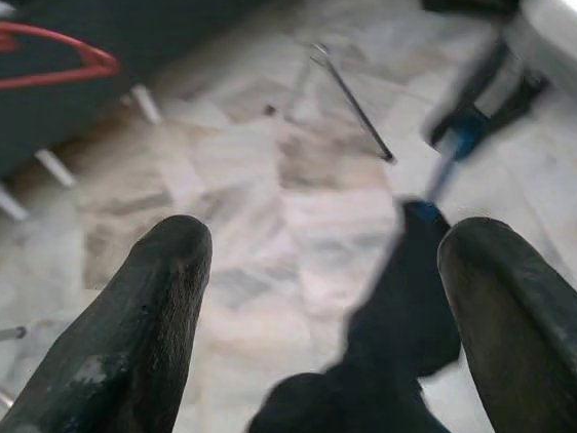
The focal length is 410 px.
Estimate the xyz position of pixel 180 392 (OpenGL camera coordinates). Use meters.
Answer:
(-0.021, -0.034, -0.077)

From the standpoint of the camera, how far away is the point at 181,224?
0.290 feet

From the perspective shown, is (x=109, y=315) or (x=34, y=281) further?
(x=34, y=281)

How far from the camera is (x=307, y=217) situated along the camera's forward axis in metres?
1.04

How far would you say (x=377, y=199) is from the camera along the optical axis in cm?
102.6

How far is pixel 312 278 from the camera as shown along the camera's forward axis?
0.94 meters

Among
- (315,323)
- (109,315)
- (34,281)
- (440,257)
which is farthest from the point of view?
(34,281)

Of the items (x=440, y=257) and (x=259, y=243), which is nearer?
(x=440, y=257)

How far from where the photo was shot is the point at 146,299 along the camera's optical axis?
6.5 cm

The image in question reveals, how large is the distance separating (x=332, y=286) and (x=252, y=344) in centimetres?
21.6

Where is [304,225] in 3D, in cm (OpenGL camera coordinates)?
(4.0, -2.3, -102.4)

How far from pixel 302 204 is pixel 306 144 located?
0.712 ft

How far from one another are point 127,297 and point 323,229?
94.8 centimetres

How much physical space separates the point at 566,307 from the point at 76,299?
1120 mm

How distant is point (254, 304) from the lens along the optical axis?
931mm

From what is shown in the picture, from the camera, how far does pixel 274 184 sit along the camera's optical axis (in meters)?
1.12

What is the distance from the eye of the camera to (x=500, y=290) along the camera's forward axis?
0.07m
